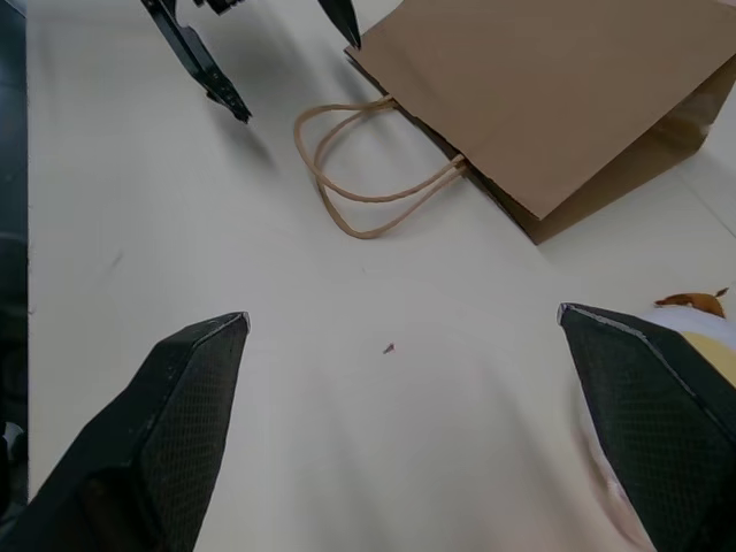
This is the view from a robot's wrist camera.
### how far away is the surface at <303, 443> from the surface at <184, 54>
20 centimeters

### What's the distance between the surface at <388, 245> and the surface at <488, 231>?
6 centimeters

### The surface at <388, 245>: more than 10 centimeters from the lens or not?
Yes

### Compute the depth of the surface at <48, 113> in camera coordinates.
27 centimeters

